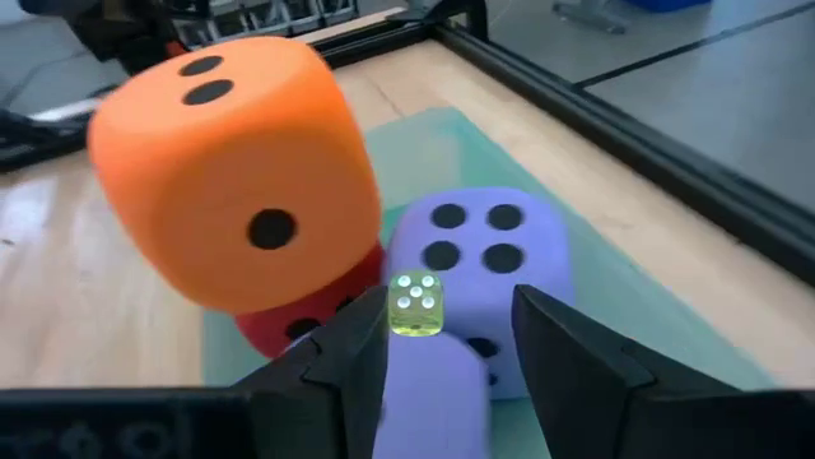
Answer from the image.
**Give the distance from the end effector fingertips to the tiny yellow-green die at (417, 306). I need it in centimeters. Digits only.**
0.9

